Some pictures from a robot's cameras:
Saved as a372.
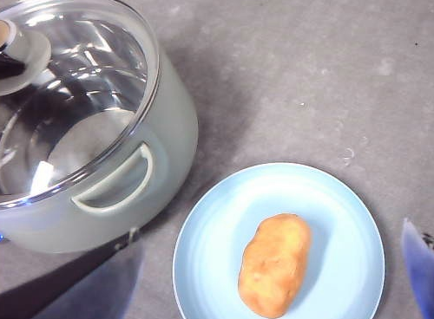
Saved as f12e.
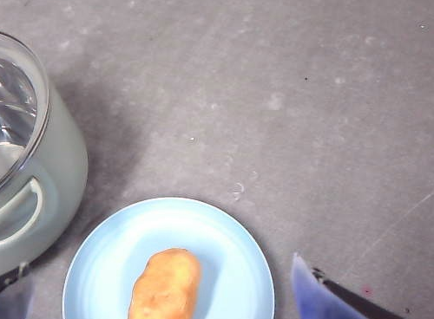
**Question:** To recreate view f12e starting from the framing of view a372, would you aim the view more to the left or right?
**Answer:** right

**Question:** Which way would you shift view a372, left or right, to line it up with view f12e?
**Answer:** left

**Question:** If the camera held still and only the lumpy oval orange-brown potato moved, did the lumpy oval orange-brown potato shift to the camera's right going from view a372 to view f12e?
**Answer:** no

